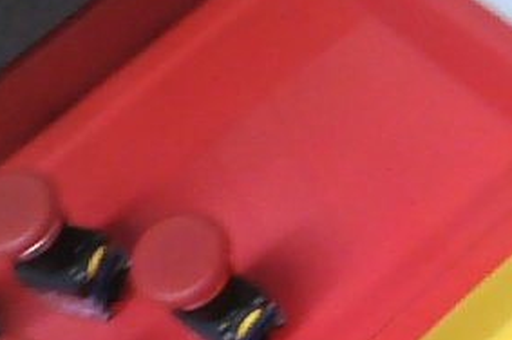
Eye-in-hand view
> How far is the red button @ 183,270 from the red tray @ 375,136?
Just about 13.8 centimetres.
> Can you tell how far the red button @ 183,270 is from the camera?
It's about 32.0 centimetres away.
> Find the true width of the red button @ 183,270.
I'd say 3.6 centimetres.
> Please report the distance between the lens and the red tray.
Roughly 41.5 centimetres from the viewpoint.
